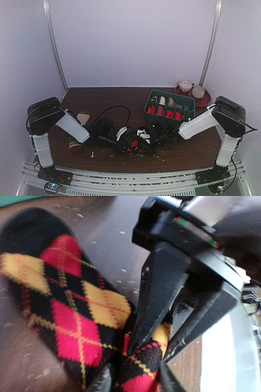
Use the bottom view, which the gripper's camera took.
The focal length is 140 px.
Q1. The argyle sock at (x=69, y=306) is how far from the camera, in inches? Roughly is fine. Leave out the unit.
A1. 4

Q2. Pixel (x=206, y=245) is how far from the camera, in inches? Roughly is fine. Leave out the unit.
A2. 3

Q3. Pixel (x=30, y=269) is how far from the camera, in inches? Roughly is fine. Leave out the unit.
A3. 4

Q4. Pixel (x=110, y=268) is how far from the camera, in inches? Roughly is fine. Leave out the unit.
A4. 6

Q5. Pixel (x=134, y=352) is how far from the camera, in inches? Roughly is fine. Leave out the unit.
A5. 3

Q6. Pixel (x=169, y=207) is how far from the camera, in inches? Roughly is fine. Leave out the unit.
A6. 3

